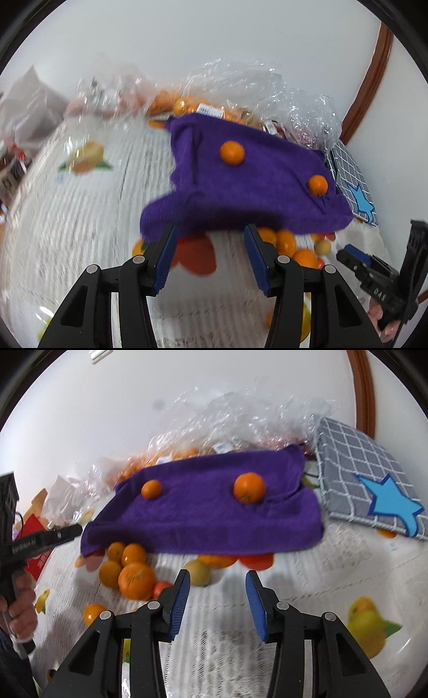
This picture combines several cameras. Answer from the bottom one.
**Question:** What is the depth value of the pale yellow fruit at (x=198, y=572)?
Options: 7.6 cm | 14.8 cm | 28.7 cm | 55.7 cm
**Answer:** 14.8 cm

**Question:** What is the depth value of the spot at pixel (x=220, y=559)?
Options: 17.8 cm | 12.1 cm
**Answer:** 17.8 cm

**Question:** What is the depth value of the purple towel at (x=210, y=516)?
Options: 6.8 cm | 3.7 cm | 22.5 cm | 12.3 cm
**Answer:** 22.5 cm

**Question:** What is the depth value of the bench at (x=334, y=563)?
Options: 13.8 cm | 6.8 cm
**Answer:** 13.8 cm

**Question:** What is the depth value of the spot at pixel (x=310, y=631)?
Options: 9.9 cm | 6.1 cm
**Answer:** 6.1 cm

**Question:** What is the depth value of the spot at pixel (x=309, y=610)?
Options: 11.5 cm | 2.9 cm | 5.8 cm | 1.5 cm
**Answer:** 11.5 cm

